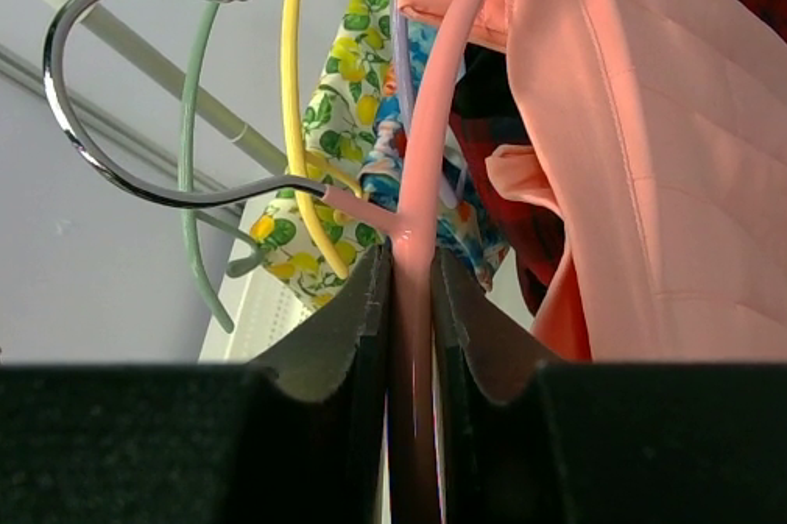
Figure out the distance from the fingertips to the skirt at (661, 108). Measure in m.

0.103

